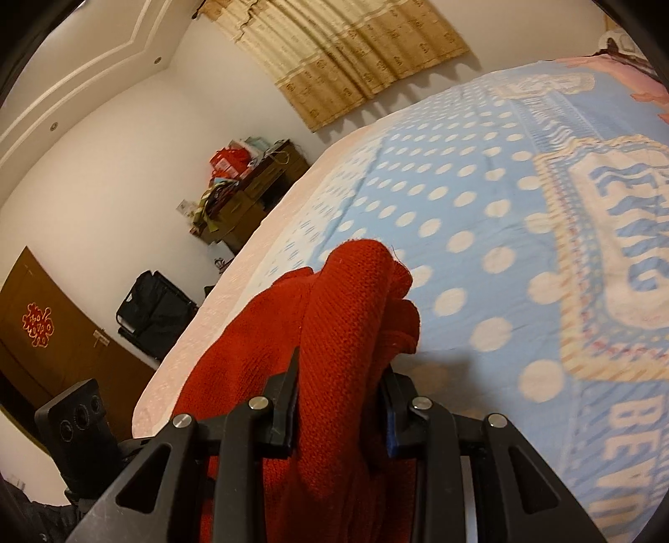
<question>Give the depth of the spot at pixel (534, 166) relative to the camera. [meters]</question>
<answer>approx. 0.219 metres</answer>
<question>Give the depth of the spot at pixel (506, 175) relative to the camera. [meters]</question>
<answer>approx. 0.244 metres</answer>
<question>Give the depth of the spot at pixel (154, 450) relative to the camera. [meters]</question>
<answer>approx. 0.050 metres</answer>
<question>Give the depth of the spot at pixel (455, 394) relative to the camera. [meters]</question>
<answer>approx. 0.150 metres</answer>
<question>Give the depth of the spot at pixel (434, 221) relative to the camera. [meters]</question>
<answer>approx. 0.289 metres</answer>
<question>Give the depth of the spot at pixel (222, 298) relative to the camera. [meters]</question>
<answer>approx. 0.639 metres</answer>
